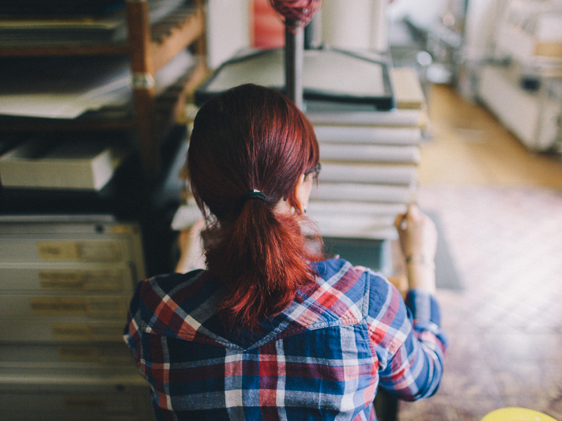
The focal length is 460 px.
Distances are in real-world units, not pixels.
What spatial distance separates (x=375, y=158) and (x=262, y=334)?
481 millimetres

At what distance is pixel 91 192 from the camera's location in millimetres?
1059

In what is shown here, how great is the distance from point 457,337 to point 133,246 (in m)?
1.27

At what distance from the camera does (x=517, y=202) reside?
282cm

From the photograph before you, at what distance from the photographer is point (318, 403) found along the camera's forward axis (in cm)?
65

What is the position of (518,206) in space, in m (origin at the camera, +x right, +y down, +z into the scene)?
(1.44, -0.02, 2.77)

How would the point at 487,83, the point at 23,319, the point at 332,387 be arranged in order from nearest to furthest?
the point at 332,387 < the point at 23,319 < the point at 487,83

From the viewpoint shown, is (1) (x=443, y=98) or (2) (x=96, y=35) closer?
(2) (x=96, y=35)

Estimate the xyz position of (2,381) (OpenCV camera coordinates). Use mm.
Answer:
(-725, 445, 1212)

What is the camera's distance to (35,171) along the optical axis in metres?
1.04

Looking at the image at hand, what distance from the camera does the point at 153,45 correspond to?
41.0 inches

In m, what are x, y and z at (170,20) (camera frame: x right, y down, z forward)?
(-0.32, -0.56, 1.35)

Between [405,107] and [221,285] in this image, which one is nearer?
[221,285]

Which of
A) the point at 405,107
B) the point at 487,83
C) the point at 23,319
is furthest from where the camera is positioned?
the point at 487,83

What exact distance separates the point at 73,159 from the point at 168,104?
35cm

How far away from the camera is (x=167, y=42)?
3.79 ft

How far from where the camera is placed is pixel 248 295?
2.15 feet

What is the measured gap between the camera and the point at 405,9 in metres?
5.93

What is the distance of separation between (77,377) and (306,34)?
1.07m

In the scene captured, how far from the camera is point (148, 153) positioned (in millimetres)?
1103

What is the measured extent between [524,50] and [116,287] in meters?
3.75

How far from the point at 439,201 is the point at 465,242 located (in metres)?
0.49
